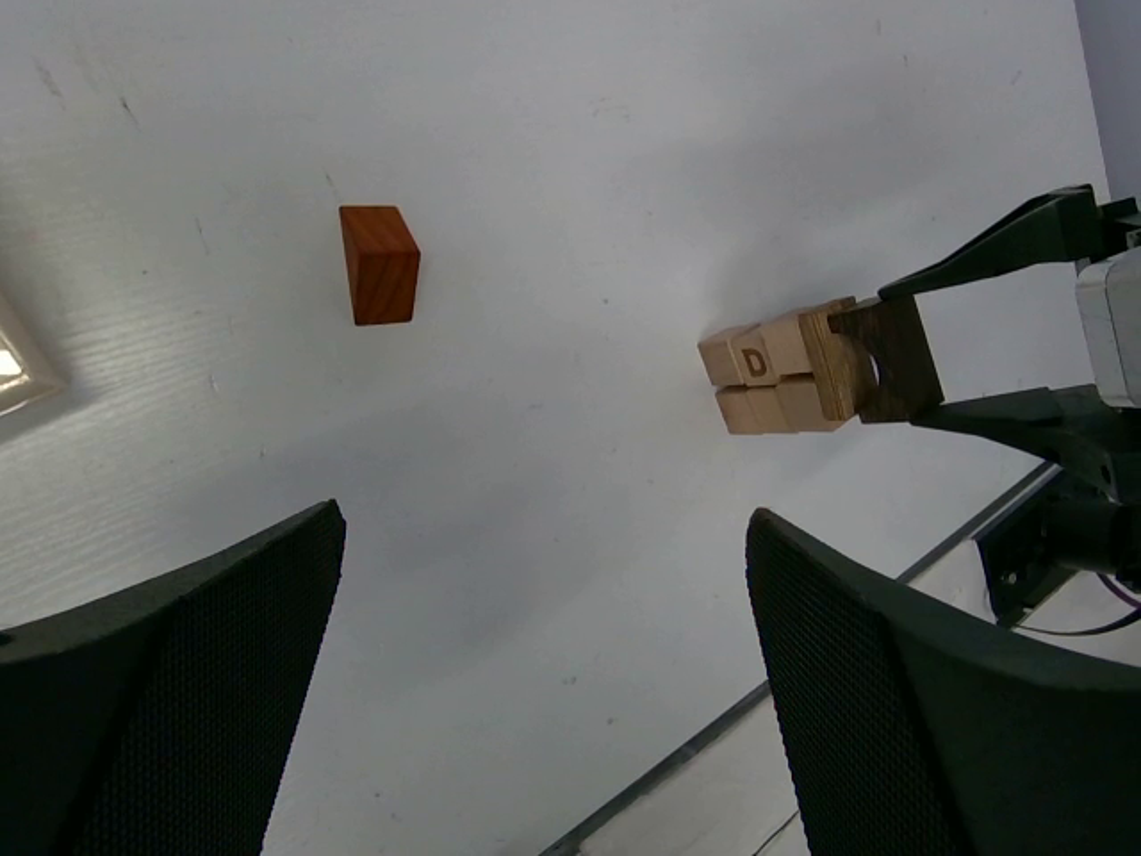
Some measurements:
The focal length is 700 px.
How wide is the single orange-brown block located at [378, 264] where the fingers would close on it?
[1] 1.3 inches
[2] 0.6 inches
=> 1
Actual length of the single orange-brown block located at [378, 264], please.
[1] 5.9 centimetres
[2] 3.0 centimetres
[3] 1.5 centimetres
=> 1
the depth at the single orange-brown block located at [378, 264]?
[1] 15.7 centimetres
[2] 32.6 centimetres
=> 2
